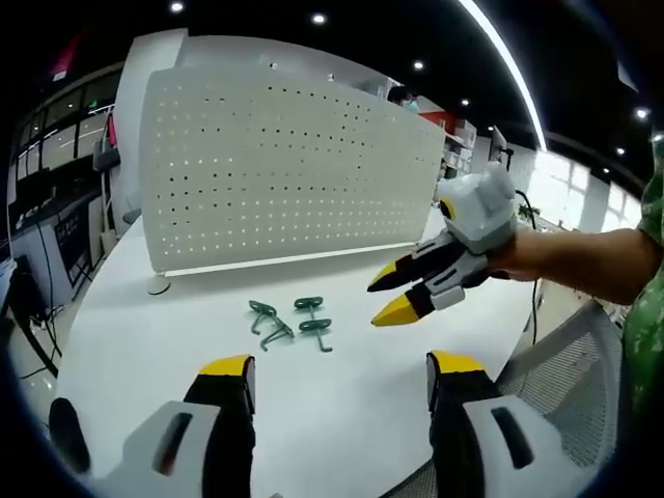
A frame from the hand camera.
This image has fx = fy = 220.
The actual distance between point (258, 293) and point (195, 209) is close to 18.1 cm.
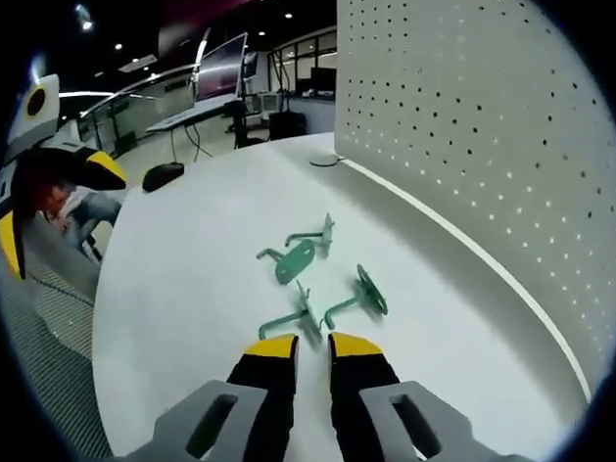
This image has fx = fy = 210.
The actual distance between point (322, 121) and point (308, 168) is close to 201.9 cm.
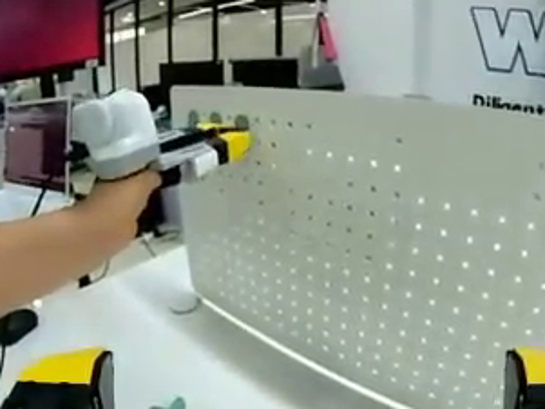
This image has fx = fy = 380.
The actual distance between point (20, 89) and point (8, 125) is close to 353.6 cm.
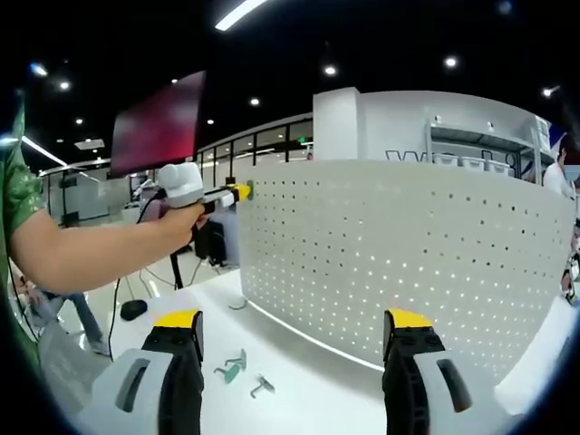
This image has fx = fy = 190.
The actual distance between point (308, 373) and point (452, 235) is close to 33.4 cm.
